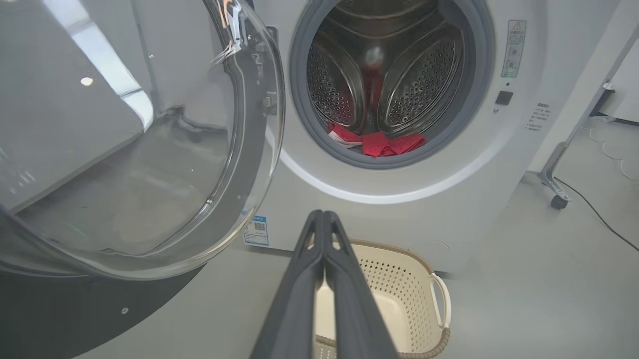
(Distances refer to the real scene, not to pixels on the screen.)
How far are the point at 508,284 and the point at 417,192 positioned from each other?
0.412m

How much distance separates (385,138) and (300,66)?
22.3cm

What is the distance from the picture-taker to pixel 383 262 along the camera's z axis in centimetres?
51.5

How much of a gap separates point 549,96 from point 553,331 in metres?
0.533

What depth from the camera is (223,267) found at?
0.594m

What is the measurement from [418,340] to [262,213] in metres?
0.395

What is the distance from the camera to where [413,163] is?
465mm

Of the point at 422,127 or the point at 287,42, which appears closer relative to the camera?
the point at 287,42

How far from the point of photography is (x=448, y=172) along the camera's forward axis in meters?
0.460

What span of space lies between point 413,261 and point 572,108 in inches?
37.29

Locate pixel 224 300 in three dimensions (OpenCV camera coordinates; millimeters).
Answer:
(-201, 268, 529)

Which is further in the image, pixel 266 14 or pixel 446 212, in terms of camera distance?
pixel 446 212

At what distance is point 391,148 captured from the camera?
1.587 feet

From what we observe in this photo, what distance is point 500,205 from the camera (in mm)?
470

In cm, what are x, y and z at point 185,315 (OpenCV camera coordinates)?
(-27.2, 28.3, 49.7)

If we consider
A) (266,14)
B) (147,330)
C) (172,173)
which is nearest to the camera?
(172,173)

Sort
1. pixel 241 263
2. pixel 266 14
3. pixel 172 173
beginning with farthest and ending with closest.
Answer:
pixel 241 263 → pixel 266 14 → pixel 172 173

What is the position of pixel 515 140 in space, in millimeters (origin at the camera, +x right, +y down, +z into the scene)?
(328, -63, 395)

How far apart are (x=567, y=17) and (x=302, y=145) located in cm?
42.9

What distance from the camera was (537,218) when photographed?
0.865m

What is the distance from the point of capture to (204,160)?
0.938 ft

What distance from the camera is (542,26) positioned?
30.9cm

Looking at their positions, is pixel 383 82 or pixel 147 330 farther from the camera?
pixel 383 82
